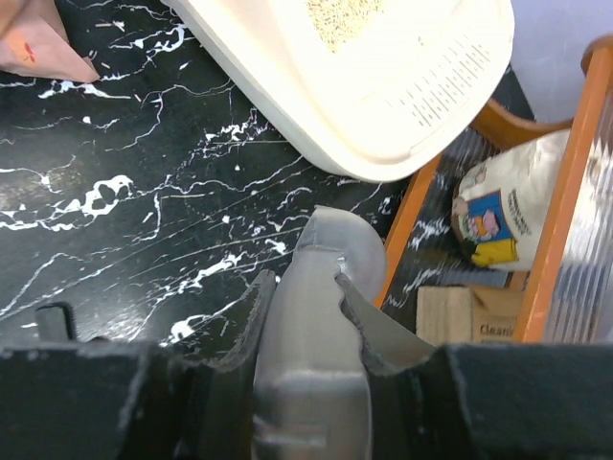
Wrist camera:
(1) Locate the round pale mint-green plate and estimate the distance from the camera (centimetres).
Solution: I can't find the round pale mint-green plate in this picture.
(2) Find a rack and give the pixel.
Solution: x=565, y=192
